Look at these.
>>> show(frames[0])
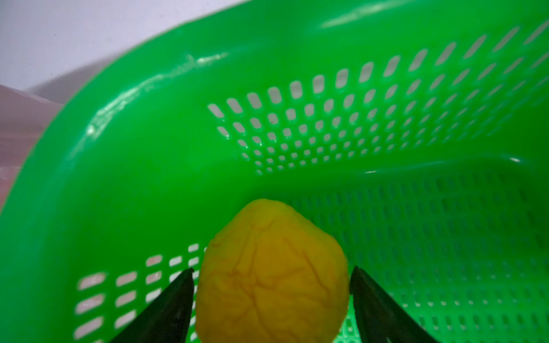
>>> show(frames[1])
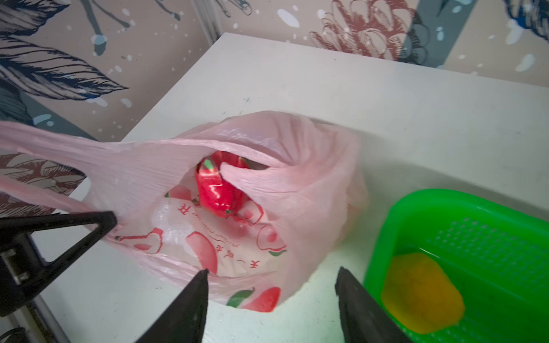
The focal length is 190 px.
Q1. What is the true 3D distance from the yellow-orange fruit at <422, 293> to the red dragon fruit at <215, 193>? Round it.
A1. 0.25 meters.

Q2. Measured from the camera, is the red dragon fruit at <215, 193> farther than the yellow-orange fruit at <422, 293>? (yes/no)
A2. Yes.

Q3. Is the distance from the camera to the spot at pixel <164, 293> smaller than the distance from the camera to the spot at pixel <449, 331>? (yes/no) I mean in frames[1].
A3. No.

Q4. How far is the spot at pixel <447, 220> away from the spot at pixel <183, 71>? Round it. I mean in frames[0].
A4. 0.15 meters.

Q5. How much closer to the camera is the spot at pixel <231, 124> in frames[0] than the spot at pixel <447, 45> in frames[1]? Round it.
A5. 0.30 meters.

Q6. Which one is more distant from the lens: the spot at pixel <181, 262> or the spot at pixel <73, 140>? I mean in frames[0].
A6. The spot at pixel <181, 262>.

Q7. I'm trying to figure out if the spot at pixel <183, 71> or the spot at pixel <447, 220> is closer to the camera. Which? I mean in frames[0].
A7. The spot at pixel <183, 71>.

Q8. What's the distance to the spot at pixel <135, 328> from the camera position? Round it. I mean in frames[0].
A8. 0.06 meters.

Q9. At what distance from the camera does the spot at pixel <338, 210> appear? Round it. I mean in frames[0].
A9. 0.13 meters.

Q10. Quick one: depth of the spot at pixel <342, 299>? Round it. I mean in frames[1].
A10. 0.09 meters.

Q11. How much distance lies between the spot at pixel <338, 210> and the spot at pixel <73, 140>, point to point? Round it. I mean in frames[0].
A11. 0.13 meters.

